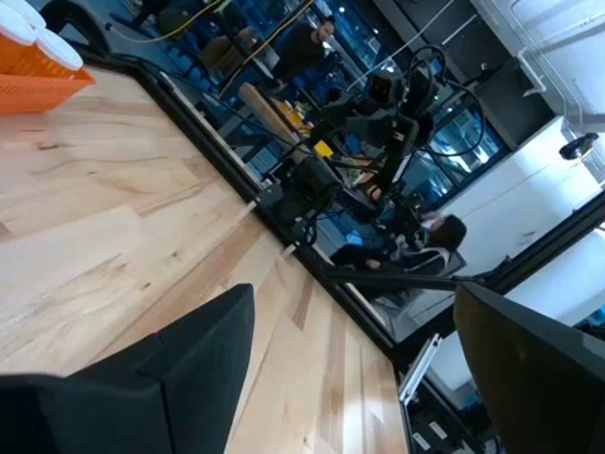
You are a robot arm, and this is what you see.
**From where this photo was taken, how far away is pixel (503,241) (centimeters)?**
377.8 cm

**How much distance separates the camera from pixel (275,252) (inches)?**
27.6 in

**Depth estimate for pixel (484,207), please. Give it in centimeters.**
380.5 cm

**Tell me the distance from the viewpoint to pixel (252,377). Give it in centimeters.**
40.1 cm

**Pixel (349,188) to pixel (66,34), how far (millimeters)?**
506 mm

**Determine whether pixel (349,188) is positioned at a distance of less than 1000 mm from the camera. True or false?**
True

